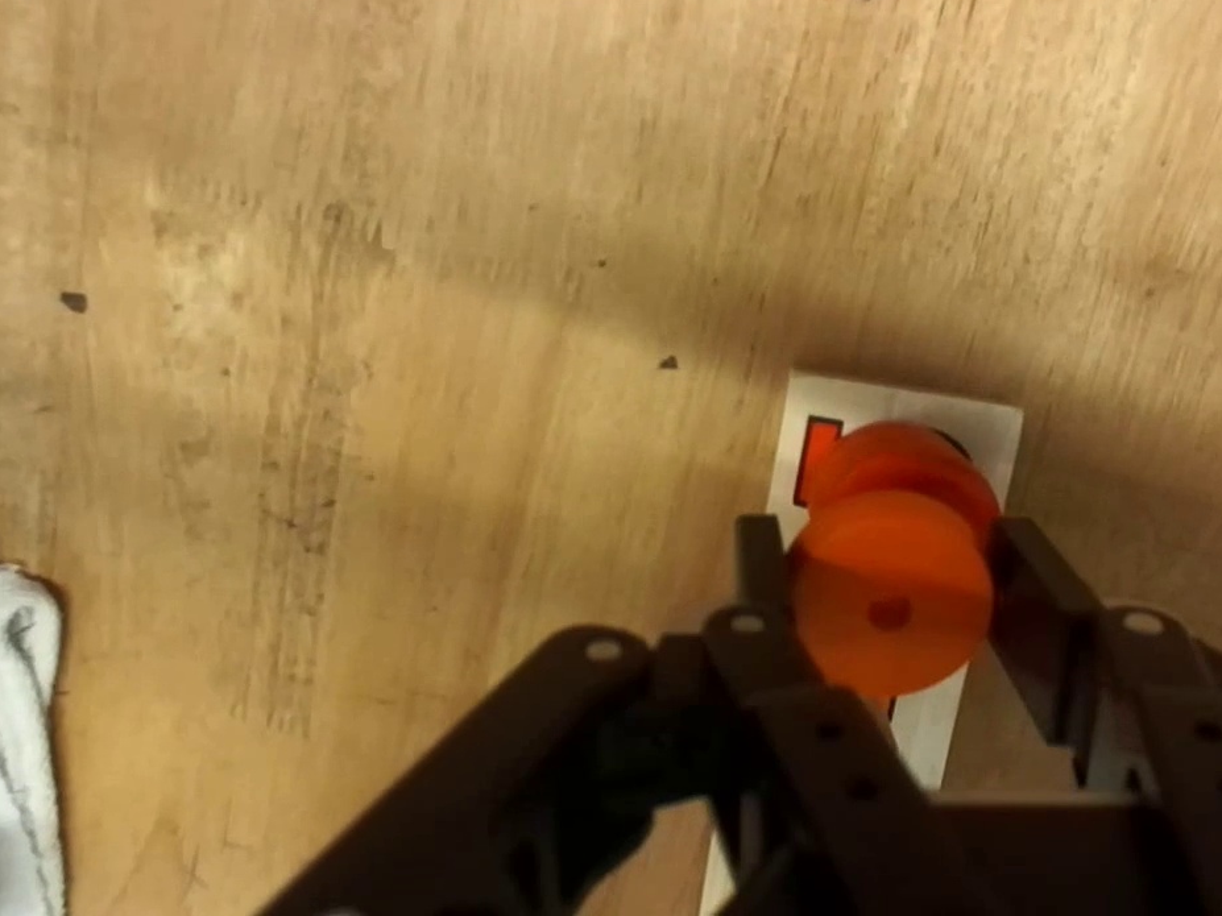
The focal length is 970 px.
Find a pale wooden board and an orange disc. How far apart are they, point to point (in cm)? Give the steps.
Pale wooden board: pixel (1057, 228), depth: about 21.9 cm
Orange disc: pixel (887, 562), depth: about 15.7 cm
Difference in the image plane: about 8.4 cm
Depth difference = 21.9 - 15.7 = 6.2 cm
Distance = sqrt(difference in the image plane^2 + depth difference^2) = sqrt(8.4^2 + 6.2^2) = 10.4 cm
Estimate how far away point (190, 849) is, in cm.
26.2
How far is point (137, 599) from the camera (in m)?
0.247
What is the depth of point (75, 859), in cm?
26.4
